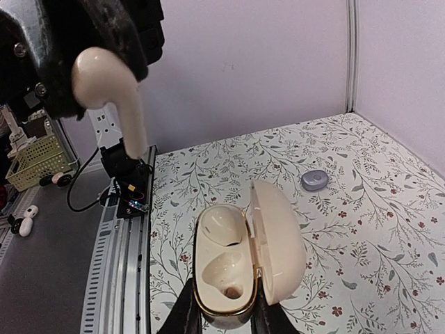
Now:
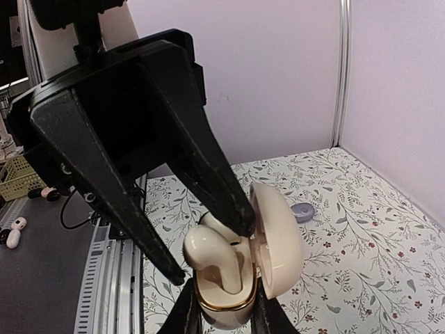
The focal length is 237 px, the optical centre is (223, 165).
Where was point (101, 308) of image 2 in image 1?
[108, 289]
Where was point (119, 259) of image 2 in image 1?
[127, 238]
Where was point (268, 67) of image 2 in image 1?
[272, 32]
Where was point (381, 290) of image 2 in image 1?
[400, 264]
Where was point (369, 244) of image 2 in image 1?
[387, 213]
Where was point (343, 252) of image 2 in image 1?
[359, 222]
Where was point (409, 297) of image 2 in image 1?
[431, 272]
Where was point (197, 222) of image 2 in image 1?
[205, 195]
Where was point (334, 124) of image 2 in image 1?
[346, 88]
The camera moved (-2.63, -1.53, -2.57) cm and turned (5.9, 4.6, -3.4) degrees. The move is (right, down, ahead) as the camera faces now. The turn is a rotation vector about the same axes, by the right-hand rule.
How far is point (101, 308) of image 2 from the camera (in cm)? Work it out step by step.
Match in image 1: (108, 289)
Lens distortion: too large to triangulate
Estimated depth ≈ 33.7 cm
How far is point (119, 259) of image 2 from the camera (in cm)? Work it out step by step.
Match in image 1: (127, 238)
Lens distortion: too large to triangulate
Estimated depth ≈ 44.2 cm
